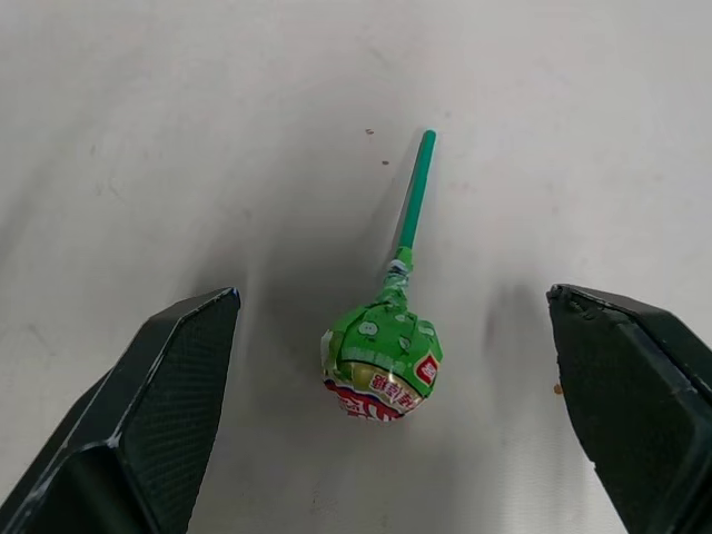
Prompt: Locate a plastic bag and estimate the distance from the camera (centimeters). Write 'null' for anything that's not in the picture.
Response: null

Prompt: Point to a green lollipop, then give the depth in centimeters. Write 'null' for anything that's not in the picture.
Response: <384, 361>, 8.6 centimetres

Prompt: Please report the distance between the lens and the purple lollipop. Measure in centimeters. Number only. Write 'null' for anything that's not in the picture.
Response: null

